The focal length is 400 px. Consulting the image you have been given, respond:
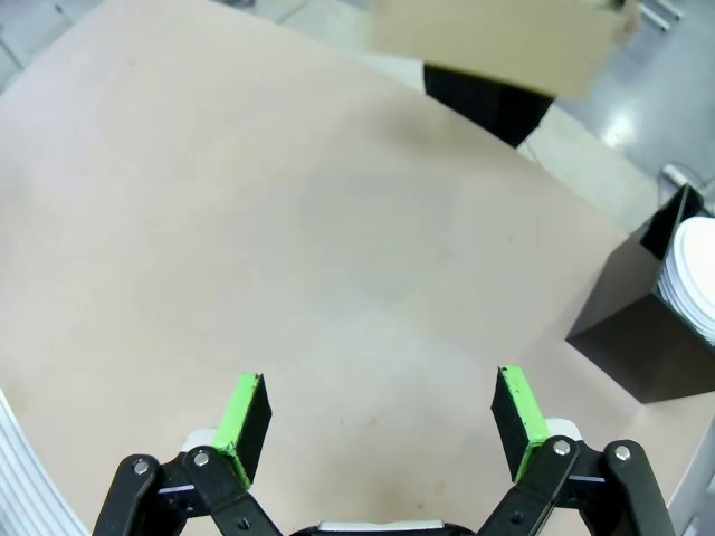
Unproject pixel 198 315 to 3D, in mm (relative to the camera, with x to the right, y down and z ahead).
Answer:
(-148, 36, 358)

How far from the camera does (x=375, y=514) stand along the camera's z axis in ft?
0.96

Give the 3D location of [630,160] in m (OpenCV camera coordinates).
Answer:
(1.132, -0.485, 1.376)

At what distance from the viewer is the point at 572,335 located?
0.32 meters

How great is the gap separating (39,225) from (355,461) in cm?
47.3

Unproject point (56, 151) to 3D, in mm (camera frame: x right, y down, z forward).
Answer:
(-431, -180, 449)

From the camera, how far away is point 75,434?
32.1cm

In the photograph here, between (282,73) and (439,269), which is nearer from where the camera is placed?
(439,269)

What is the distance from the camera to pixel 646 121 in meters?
1.45

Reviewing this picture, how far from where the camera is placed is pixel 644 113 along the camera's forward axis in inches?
57.55

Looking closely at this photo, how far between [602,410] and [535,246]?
0.17 metres

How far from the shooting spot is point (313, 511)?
0.30 meters

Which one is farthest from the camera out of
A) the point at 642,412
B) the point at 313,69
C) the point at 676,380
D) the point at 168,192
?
the point at 313,69

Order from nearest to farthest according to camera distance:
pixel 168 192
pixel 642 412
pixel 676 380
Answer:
pixel 676 380 < pixel 642 412 < pixel 168 192

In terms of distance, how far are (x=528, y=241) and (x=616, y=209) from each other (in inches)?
49.33

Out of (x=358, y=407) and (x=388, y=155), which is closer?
(x=358, y=407)

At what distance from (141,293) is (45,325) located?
14.3 cm

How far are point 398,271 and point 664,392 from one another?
0.26m

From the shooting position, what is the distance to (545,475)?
0.08 meters

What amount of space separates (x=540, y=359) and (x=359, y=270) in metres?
0.18

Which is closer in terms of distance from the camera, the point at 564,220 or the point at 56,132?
the point at 564,220

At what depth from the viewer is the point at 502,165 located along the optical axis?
396 millimetres

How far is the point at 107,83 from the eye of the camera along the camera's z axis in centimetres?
48.7
